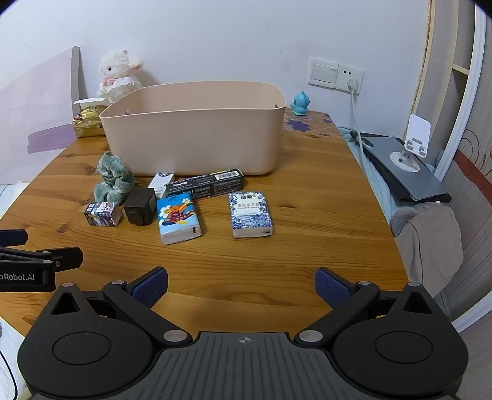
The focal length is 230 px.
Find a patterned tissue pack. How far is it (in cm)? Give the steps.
Location: (250, 215)
Endpoints: (231, 216), (268, 212)
Apparent span = √((268 - 231)² + (216 - 212)²) = 37 px
True span ≈ 4.7 cm
Distance from the camera = focal length × true span / apparent span = 230 × 4.7 / 37 = 29.2 cm
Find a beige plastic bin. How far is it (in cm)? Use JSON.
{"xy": [187, 128], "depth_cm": 29.0}
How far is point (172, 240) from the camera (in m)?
0.262
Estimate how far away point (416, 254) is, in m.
0.396
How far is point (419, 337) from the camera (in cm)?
4.6
